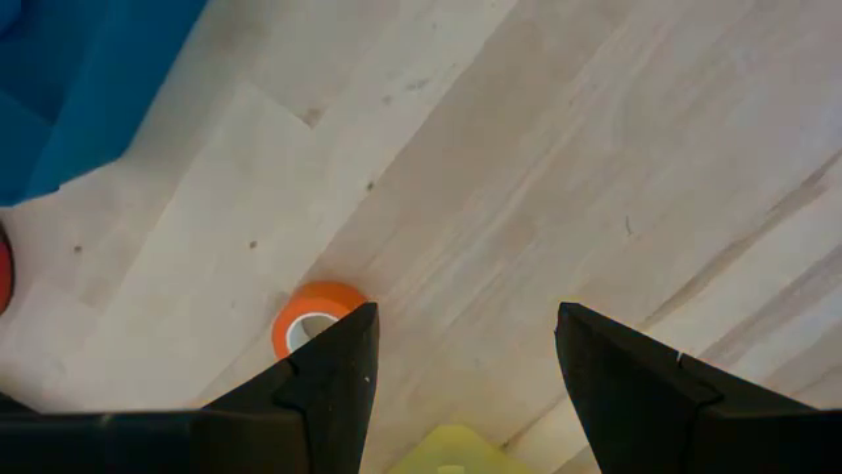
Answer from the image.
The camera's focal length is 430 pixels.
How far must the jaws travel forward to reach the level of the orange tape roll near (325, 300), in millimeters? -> Around 131 millimeters forward.
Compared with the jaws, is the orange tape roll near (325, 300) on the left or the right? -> The answer is left.
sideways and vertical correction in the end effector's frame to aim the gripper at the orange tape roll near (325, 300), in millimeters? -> Shift 70 millimeters left and 65 millimeters down.
